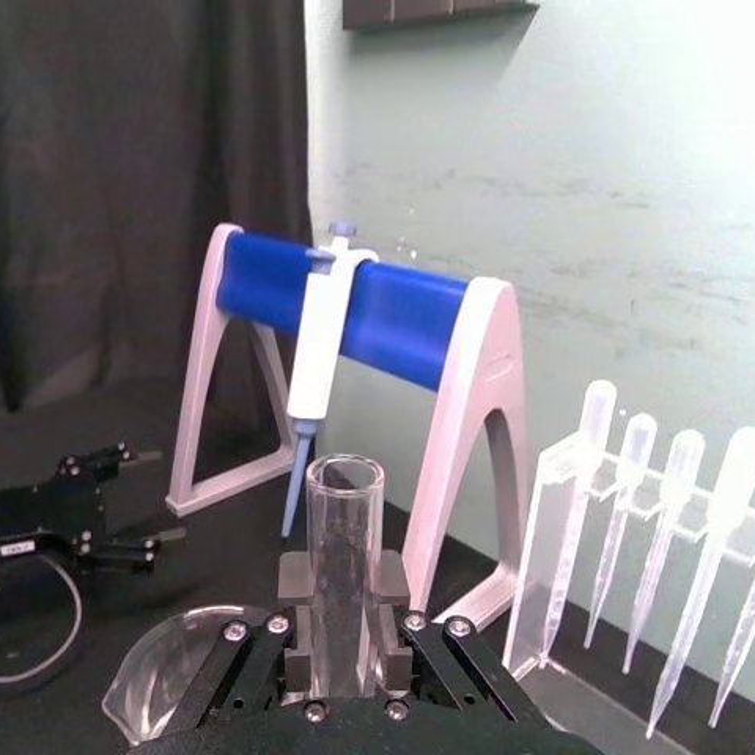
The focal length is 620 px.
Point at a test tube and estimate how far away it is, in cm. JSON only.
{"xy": [345, 483], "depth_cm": 14.7}
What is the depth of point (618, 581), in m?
0.794
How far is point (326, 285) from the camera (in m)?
0.418
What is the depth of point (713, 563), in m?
0.311
